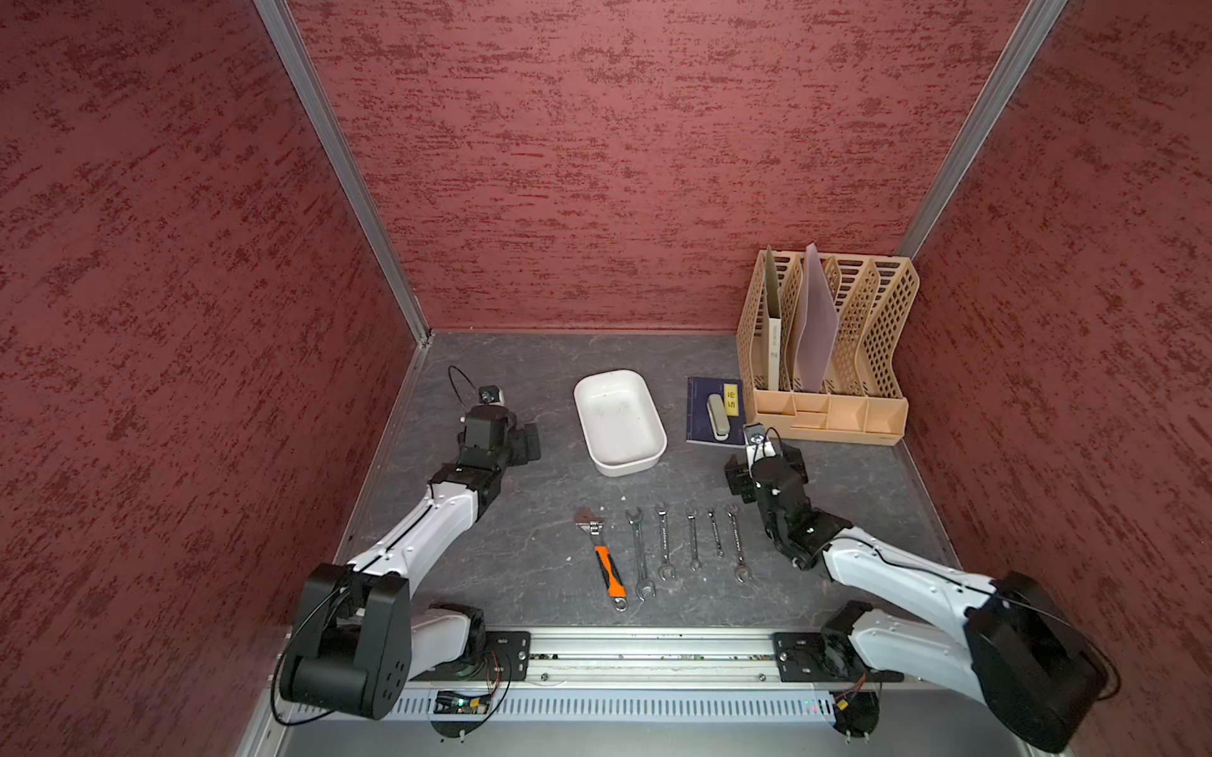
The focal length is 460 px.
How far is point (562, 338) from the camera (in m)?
1.23
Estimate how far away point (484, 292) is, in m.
1.17
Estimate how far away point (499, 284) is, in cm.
115.3
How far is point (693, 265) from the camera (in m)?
1.10
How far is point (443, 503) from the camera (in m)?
0.57
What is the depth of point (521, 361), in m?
1.17
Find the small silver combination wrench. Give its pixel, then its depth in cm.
(692, 530), 89.6 cm
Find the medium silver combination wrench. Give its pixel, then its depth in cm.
(666, 571), 84.2 cm
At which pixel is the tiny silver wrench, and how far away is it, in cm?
(718, 547), 87.5 cm
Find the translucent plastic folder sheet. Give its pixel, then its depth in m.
(817, 339), 1.012 m
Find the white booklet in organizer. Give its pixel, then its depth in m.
(776, 324), 0.856 m
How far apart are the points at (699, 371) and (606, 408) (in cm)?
26.1
